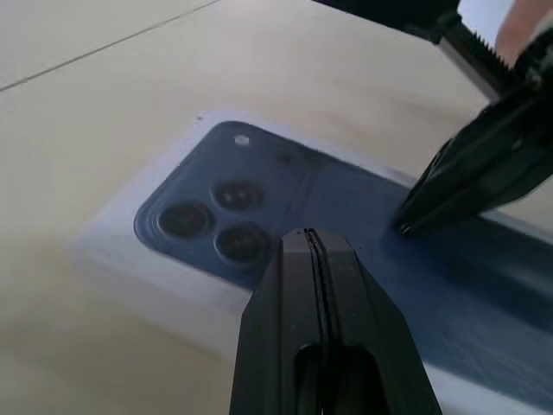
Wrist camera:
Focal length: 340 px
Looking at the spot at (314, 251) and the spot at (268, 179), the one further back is the spot at (268, 179).
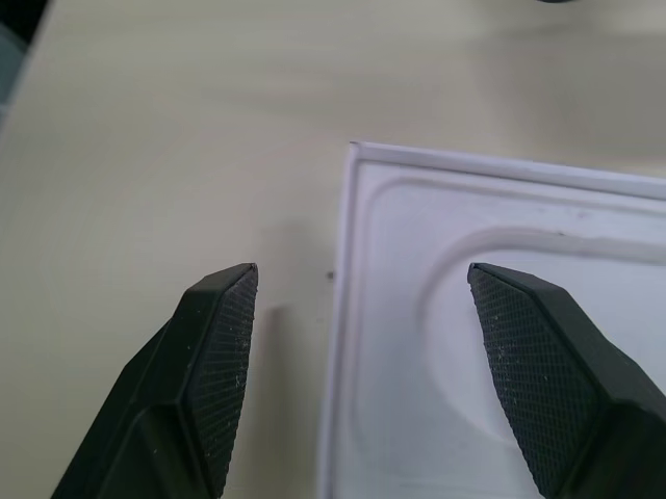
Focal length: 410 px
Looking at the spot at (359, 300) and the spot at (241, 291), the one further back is the spot at (359, 300).
